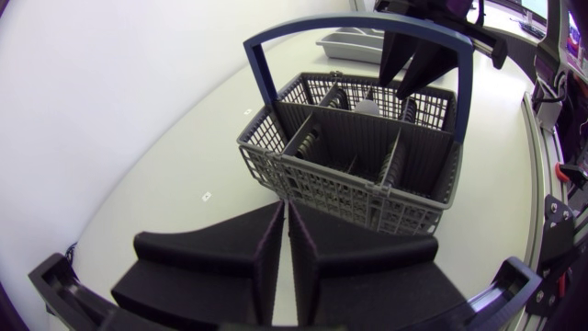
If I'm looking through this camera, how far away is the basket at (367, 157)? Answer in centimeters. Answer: Approximately 23.5 cm.
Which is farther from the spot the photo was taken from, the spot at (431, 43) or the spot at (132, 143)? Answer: The spot at (132, 143) is further away.
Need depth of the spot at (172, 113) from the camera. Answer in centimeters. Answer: Around 61.1 cm.
